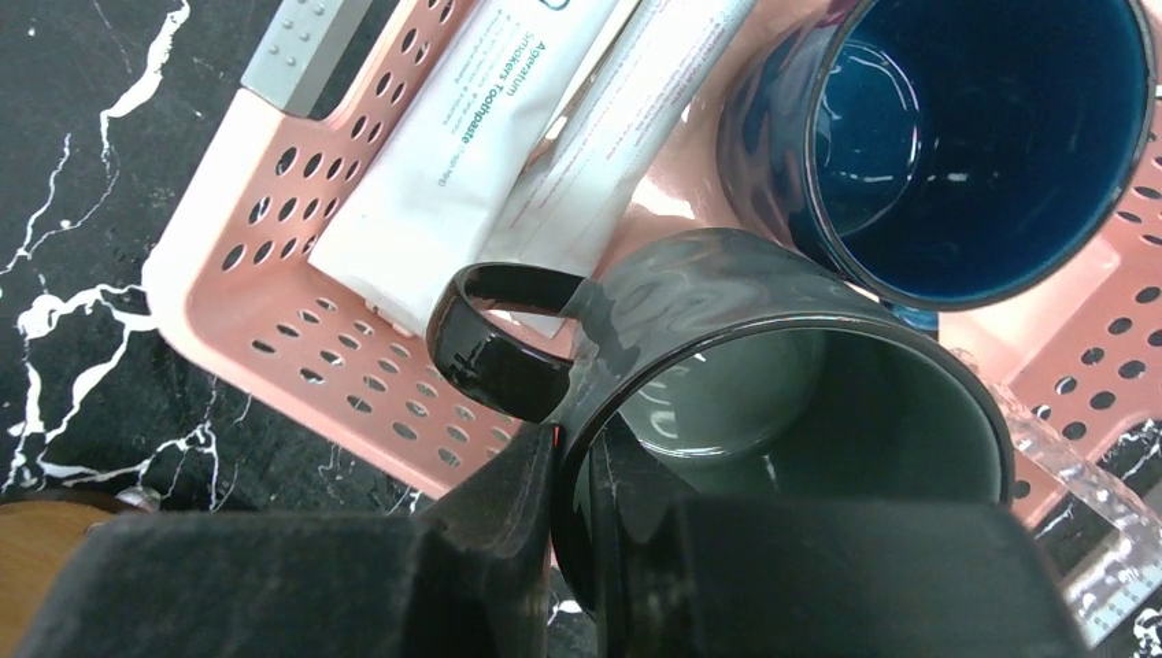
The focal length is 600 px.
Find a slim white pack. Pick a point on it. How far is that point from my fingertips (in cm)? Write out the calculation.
Where the fingertips would meet: pixel (550, 405), depth ≈ 14.9 cm
Slim white pack: pixel (644, 111), depth ≈ 19.3 cm
Ahead = object depth − fingertip depth = 19.3 − 14.9 = 4.4 cm
Right of the fingertips ≈ 2.8 cm
Down from the fingertips ≈ -9.0 cm
Straight-line distance = √(ahead² + right² + down²) = √(4.4² + 2.8² + (-9.0)²) = 10.4 cm
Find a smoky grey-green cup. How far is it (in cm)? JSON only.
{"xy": [766, 370], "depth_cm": 16.5}
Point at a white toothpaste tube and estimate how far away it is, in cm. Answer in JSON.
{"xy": [466, 178], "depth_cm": 18.5}
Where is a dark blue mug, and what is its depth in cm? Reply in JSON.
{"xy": [958, 139], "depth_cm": 19.3}
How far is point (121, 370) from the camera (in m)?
0.23
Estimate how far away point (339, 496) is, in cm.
25.2
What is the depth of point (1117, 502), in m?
0.20
